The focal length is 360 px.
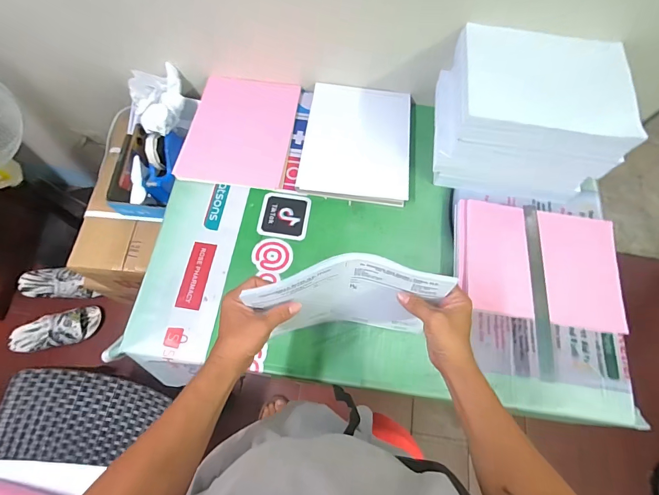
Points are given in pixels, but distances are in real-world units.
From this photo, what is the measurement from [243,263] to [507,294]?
49.6 centimetres

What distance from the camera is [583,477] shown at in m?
1.298

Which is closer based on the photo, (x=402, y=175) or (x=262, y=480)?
(x=262, y=480)

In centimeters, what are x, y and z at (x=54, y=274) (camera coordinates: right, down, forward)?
(-99.0, 9.7, 129.5)

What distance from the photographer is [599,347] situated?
2.134 feet

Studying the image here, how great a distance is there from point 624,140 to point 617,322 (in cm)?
31.8

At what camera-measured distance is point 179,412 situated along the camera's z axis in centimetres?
38.0

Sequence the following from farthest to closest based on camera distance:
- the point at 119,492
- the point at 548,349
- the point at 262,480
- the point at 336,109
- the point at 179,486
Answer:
the point at 336,109 > the point at 548,349 > the point at 179,486 > the point at 119,492 > the point at 262,480

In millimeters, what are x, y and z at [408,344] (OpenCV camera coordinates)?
(139, 170, 628)

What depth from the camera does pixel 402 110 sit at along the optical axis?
0.803 meters

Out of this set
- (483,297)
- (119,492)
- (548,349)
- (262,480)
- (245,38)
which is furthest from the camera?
(245,38)

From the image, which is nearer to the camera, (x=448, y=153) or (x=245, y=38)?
(x=448, y=153)

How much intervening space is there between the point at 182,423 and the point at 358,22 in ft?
3.426

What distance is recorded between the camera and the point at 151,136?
820mm

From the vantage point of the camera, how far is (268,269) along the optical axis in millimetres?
671

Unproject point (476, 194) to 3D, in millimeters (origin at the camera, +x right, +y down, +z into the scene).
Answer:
(315, -113, 768)

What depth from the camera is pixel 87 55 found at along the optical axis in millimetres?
1169

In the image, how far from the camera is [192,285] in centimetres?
65.0

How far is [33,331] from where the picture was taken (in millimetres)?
1241

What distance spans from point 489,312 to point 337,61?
2.488ft

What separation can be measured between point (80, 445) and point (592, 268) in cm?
115.4

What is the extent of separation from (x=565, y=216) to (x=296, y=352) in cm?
62.3

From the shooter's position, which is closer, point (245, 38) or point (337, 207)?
point (337, 207)
